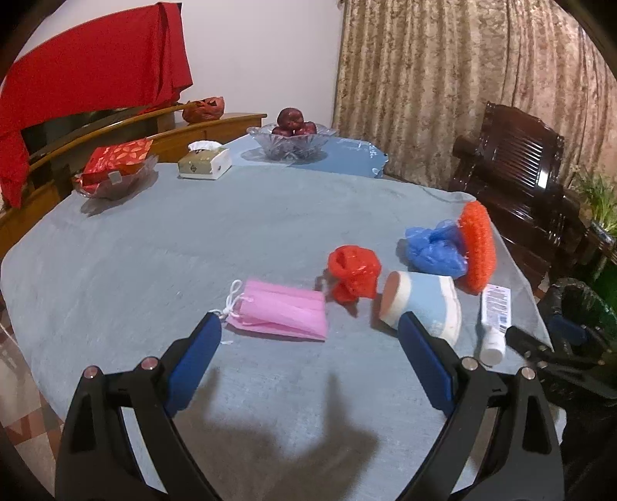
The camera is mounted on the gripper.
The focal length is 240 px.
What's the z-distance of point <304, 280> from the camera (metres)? 0.264 metres
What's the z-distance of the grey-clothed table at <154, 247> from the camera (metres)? 0.300 metres
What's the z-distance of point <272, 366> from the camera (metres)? 0.179 metres
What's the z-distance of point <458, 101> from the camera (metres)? 1.405 metres
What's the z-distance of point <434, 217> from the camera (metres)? 0.391 metres
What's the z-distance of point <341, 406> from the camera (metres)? 0.153 metres
